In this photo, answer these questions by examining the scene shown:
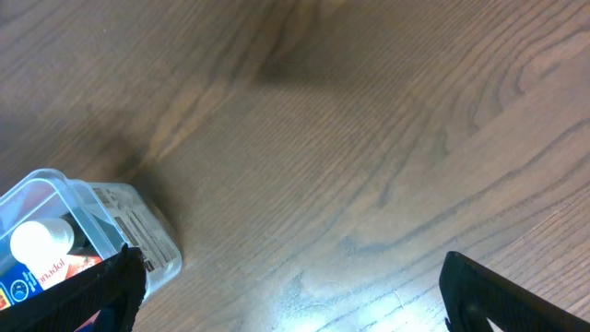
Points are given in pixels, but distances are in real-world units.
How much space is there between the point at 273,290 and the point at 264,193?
9.5 centimetres

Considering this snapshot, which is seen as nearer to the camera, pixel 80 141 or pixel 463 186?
pixel 463 186

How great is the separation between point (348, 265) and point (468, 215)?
0.119 metres

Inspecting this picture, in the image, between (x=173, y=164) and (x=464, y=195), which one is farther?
(x=173, y=164)

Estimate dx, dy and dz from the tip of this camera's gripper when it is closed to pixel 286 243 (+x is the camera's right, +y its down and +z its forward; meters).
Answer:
(-0.006, 0.042, 0.196)

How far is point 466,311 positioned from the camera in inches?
3.28

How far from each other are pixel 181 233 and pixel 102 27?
0.781 ft

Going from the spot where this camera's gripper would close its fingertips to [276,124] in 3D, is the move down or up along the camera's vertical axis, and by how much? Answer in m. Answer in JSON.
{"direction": "up", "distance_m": 0.074}

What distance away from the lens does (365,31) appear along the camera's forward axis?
288 millimetres

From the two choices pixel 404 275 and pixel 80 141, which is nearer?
pixel 404 275

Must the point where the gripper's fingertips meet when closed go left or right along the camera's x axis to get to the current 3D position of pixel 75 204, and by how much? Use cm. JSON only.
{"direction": "left", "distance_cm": 15.8}

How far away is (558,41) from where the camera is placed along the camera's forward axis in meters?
0.268

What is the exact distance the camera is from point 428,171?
27.8cm

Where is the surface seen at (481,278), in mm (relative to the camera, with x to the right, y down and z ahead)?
(49, 29, 76)

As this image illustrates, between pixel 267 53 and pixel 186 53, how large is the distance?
8.6cm

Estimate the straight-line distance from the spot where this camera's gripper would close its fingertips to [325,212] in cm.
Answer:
19.6

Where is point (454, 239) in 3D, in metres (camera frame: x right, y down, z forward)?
(0.149, 0.069, 0.273)

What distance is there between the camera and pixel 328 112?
29.0 centimetres

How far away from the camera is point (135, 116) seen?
0.313 meters

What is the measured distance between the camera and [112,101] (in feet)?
1.038

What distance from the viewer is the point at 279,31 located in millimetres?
298

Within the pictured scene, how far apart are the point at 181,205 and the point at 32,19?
0.269m

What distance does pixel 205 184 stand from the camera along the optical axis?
0.991ft

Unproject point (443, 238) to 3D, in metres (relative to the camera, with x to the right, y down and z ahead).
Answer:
(0.140, 0.068, 0.274)

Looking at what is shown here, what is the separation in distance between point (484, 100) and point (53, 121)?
44.1 cm
